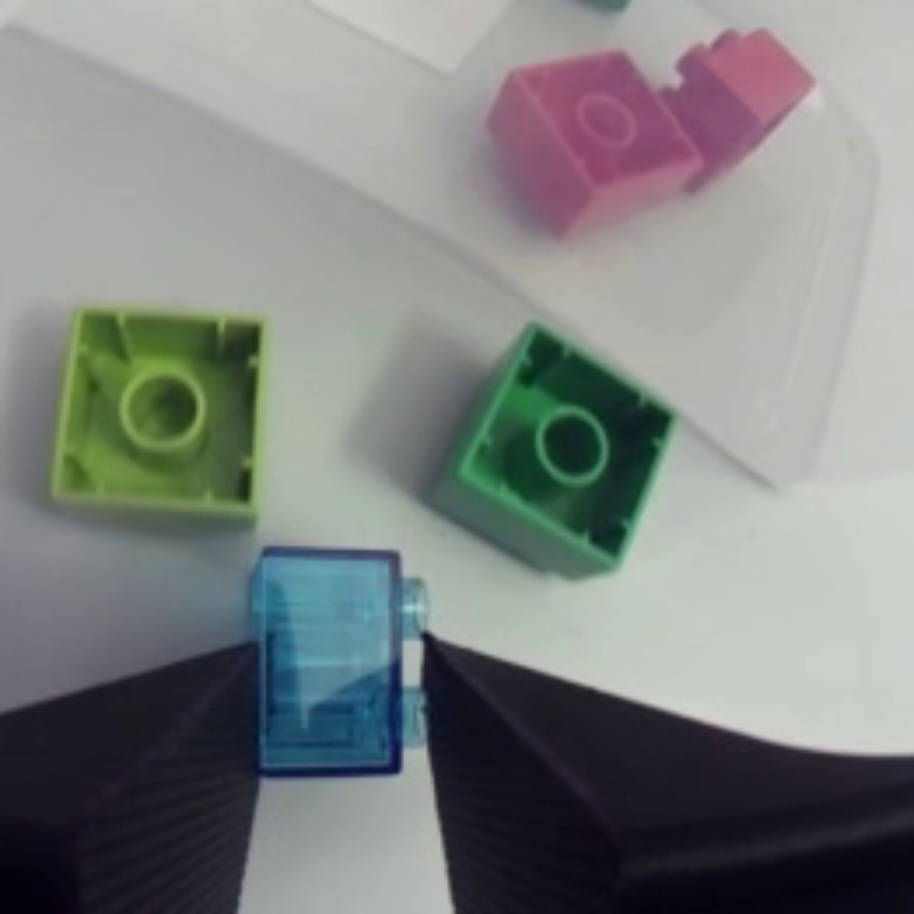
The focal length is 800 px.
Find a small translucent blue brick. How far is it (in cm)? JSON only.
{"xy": [334, 639], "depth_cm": 10.5}
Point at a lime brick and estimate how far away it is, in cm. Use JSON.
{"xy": [159, 411], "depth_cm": 12.5}
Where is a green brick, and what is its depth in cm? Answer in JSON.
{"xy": [555, 449], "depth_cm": 13.5}
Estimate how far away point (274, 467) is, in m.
0.141
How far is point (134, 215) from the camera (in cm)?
14.9
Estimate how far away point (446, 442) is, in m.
0.147
